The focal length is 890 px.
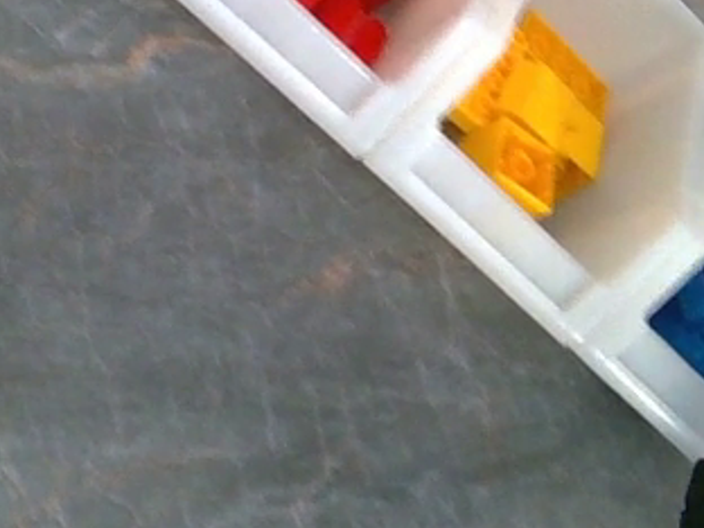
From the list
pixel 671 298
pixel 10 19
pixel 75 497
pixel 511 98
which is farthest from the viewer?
pixel 671 298

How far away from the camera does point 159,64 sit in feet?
1.086

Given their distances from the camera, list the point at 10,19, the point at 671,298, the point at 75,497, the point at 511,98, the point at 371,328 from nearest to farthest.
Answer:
1. the point at 75,497
2. the point at 10,19
3. the point at 371,328
4. the point at 511,98
5. the point at 671,298

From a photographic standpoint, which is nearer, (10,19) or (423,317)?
(10,19)

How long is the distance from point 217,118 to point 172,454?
5.14 inches

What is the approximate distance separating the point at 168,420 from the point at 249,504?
3.9cm

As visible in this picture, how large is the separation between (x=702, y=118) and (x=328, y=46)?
0.627ft

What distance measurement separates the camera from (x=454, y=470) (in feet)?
1.174

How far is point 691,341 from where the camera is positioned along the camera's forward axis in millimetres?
416

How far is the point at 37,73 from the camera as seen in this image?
295mm

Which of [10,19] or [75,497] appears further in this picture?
[10,19]

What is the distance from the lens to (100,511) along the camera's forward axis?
262 millimetres

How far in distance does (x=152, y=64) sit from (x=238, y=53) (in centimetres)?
3.4

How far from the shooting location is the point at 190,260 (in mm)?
311

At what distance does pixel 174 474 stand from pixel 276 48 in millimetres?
155

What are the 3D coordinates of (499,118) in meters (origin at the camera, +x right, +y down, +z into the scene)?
(0.061, -0.062, 0.381)

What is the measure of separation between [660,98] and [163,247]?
0.270 meters

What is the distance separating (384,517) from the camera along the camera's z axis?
0.329 meters

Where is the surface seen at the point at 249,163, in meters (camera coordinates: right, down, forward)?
(-0.040, -0.039, 0.343)

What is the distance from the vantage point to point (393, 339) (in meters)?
0.360

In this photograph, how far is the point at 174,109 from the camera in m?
0.328

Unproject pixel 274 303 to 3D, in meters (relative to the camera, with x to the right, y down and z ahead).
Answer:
(-0.029, 0.014, 0.328)

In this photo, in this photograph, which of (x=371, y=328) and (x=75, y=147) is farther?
(x=371, y=328)
